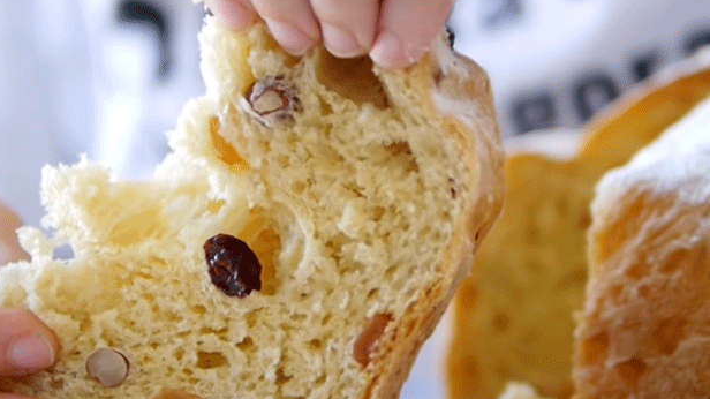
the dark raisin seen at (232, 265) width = 0.01 m
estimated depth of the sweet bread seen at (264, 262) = 0.31 m
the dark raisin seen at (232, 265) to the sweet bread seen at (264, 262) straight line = 0.01 m
